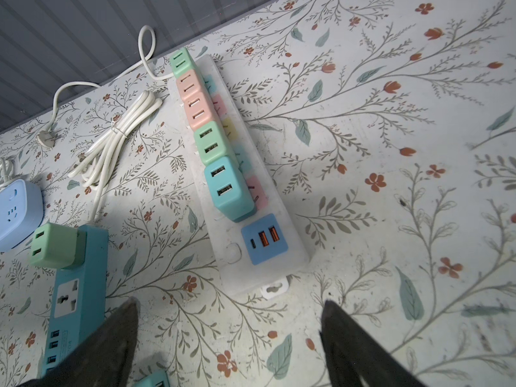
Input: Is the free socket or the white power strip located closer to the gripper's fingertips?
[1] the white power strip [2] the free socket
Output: 1
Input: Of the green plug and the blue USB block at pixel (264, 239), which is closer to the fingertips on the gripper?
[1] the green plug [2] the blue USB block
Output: 2
